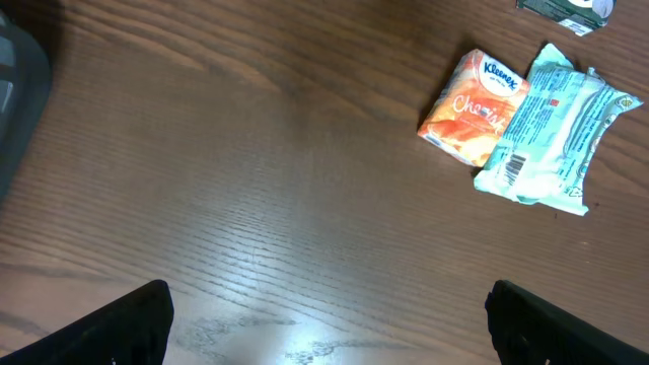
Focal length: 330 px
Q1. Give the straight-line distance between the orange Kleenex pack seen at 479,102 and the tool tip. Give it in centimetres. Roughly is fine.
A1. 21

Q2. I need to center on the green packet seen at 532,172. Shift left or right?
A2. right

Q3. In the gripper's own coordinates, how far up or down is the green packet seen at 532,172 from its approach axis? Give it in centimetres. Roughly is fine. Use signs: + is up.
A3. -3

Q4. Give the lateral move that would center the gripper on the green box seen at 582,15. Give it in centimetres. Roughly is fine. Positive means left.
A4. -20

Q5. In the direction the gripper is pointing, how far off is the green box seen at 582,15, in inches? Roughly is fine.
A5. 8

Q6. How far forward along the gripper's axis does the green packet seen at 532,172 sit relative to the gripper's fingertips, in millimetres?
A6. 156

